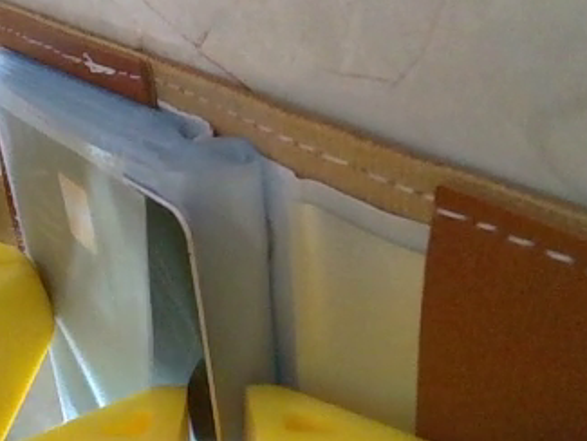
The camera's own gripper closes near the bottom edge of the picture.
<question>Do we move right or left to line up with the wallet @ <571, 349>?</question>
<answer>Right.</answer>
